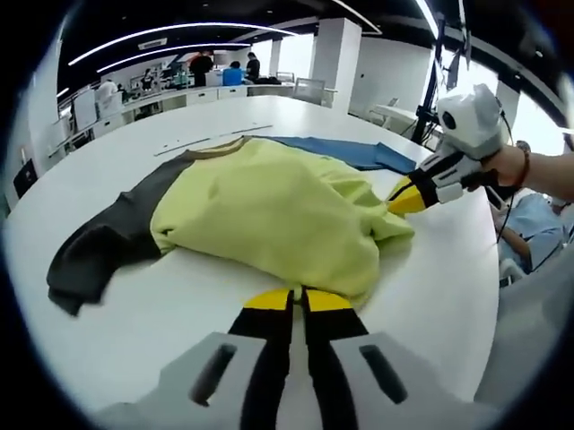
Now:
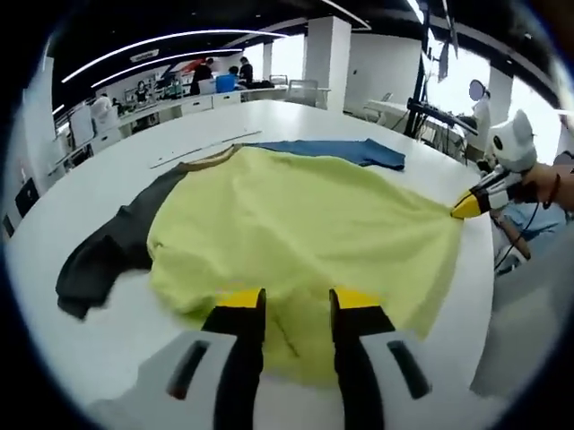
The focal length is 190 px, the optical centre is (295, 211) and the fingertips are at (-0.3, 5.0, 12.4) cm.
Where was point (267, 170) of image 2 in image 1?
[279, 165]
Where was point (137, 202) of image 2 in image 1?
[139, 188]
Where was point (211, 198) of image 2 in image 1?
[220, 189]
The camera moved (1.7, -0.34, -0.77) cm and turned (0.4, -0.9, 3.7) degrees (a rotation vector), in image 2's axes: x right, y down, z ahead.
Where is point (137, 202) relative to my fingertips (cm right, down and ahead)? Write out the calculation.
Match in image 1: (139, 188)
Lens distortion: too large to triangulate
Estimated depth ~ 20.4 cm
Right of the camera ~ -22.9 cm
Down from the camera ~ -1.3 cm
Offset = (right, down, depth) - fingertips = (-22.9, -1.3, 20.4) - (-0.3, 5.0, 12.4) = (-22.6, -6.3, 8.0) cm
Is that point where the fingertips would close? no
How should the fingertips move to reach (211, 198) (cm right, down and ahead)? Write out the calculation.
Match in image 1: (220, 189)
Lens distortion: too large to triangulate
Estimated depth ~ 21.7 cm
Right of the camera ~ -10.4 cm
Down from the camera ~ -1.6 cm
Offset = (right, down, depth) - fingertips = (-10.4, -1.6, 21.7) - (-0.3, 5.0, 12.4) = (-10.1, -6.6, 9.3) cm
Is that point where the fingertips would close? no
